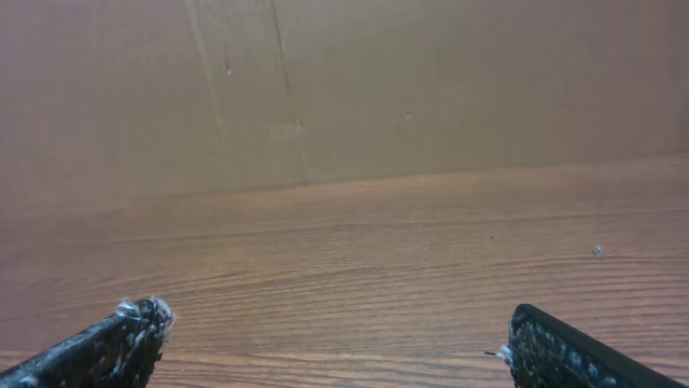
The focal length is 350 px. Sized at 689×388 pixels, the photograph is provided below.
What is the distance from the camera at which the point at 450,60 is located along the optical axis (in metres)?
0.54

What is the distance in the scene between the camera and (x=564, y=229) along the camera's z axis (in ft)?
1.37

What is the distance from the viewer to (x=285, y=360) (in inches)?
12.12

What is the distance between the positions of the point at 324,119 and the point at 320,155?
0.07 meters

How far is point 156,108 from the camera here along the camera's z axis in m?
0.64

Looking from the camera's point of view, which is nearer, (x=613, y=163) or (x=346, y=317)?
(x=346, y=317)

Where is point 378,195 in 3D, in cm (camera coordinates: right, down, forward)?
(6.1, 0.6, 57.4)

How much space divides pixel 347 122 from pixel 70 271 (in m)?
0.48

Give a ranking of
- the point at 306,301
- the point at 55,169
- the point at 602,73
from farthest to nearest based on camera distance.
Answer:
the point at 55,169 > the point at 602,73 > the point at 306,301

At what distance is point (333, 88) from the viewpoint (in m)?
0.58

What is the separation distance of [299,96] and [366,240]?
0.28m

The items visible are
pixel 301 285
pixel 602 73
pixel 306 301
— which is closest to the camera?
pixel 306 301

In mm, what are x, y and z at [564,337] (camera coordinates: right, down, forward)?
(47, 31, 73)

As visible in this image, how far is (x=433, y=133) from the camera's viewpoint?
0.59 metres

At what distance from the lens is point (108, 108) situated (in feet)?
2.13

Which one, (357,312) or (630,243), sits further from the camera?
(630,243)

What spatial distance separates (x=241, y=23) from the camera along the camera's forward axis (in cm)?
55.9

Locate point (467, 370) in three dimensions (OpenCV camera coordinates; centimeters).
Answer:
(10.0, 14.0, 27.3)

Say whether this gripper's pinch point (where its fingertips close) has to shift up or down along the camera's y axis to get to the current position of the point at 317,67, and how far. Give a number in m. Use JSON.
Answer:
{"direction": "up", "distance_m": 0.240}

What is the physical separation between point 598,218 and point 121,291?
60.1 centimetres

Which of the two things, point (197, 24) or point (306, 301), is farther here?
point (197, 24)

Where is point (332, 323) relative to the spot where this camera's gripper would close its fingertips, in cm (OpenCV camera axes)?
(-0.9, 9.3, 24.4)

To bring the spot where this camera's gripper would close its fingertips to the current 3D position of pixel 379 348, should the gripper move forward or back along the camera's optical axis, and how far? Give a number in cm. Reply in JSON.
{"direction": "forward", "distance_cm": 21.0}

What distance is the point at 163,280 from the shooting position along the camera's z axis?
17.55 inches

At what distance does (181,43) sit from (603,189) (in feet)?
2.26

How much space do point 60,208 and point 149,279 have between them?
46.9 cm

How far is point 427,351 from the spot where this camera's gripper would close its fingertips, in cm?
23.5
